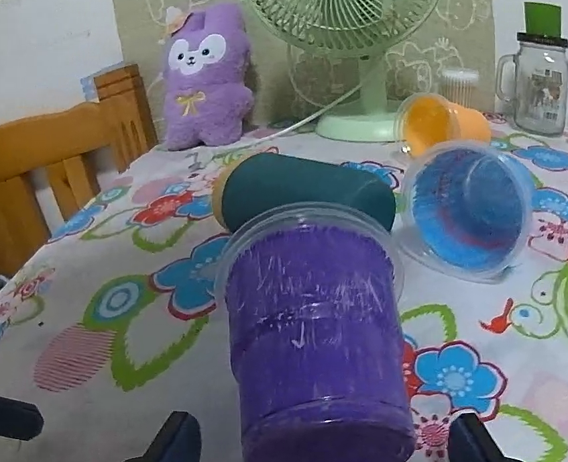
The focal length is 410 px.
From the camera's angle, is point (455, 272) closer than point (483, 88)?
Yes

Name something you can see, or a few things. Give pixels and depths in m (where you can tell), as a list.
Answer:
- glass jar [541,76]
- purple plastic cup [316,351]: 0.110 m
- purple plush [206,76]: 0.546 m
- orange cup [443,119]: 0.360 m
- dark green cup [307,195]: 0.236 m
- blue cup [467,217]: 0.250 m

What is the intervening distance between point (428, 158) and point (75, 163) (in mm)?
665

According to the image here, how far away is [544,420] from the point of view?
12.7 centimetres

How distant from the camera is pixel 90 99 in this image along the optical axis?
0.67 m

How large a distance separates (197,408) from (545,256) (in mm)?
225

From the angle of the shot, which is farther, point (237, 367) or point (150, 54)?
point (150, 54)

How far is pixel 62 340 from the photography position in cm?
23.0

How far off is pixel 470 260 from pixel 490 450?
0.17 meters

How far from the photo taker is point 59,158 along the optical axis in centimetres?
68.0

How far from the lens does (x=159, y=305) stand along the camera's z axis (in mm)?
244

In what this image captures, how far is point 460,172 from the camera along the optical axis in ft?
0.74

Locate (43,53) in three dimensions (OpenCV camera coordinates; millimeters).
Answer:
(-452, -354, 632)

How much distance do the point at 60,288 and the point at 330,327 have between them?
259 millimetres

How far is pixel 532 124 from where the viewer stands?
18.75 inches

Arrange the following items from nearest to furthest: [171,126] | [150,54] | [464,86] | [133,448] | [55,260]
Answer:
1. [133,448]
2. [55,260]
3. [464,86]
4. [171,126]
5. [150,54]

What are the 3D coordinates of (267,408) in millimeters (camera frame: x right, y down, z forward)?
(-5, 47, 103)

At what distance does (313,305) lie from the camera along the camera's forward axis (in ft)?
0.40
